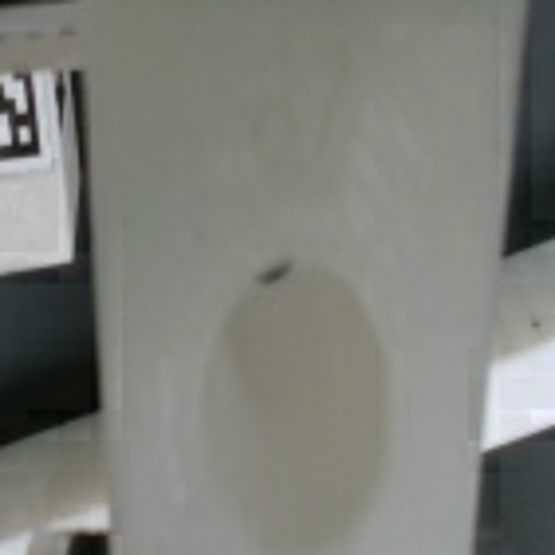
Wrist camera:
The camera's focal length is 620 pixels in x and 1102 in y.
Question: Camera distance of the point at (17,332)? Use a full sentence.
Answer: The camera depth at the point at (17,332) is 210 millimetres.

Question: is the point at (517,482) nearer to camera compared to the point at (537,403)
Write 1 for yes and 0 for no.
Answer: 0

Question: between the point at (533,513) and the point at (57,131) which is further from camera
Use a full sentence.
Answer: As for the point at (533,513) and the point at (57,131), the farther away is the point at (533,513).

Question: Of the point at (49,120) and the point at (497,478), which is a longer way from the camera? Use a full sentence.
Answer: When the point at (49,120) and the point at (497,478) are compared by camera distance, the farther is the point at (497,478).

